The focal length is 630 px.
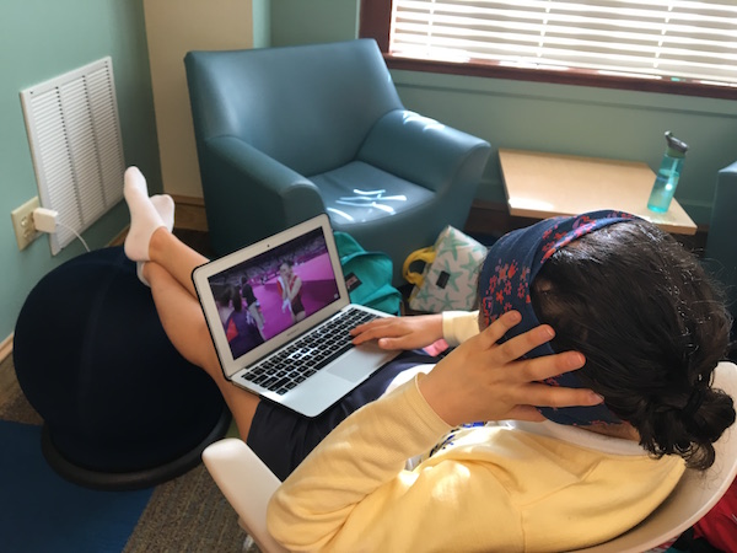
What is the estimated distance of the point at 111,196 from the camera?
241cm

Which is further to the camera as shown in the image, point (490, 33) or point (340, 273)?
point (490, 33)

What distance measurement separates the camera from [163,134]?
8.91 ft

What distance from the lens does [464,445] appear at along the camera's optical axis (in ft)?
2.63

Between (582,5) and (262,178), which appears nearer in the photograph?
(262,178)

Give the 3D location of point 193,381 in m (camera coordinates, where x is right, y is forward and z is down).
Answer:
(-0.41, 1.47, 0.24)

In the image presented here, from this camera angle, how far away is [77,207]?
2.18m

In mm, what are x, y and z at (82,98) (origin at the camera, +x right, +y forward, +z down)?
(-960, 2129, -597)

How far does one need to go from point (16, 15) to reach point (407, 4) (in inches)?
65.9

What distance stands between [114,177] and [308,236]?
131cm

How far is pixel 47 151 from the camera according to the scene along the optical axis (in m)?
1.96

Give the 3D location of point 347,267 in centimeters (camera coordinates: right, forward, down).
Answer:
(-6, 186, -3)

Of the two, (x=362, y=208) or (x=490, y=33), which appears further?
(x=490, y=33)

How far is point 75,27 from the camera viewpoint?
2055 mm

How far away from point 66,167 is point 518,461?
1875 millimetres

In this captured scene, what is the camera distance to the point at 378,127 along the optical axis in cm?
262

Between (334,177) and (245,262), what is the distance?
124 centimetres

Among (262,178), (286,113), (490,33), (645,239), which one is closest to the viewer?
(645,239)

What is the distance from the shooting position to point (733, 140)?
2830 millimetres

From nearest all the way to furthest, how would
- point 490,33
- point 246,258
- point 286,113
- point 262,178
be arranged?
point 246,258, point 262,178, point 286,113, point 490,33

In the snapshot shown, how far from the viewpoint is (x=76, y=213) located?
2178mm

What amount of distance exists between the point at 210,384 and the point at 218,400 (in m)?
0.10

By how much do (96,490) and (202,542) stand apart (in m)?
0.30
